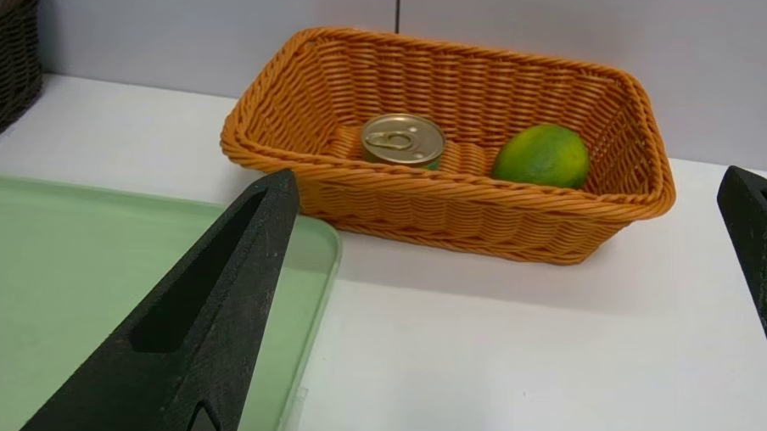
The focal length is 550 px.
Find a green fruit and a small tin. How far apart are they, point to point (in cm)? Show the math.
Green fruit: pixel (543, 157), depth ≈ 40.2 cm
Small tin: pixel (404, 140), depth ≈ 43.7 cm
Gap in the image plane ≈ 10.6 cm
Depth gap = 43.7 − 40.2 = 3.5 cm
Total distance = √(gap in the image plane² + depth gap²) = √(10.6² + 3.5²) = 11.2 cm
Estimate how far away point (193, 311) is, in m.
0.089
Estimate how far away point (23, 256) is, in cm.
37.6
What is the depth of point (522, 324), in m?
0.383
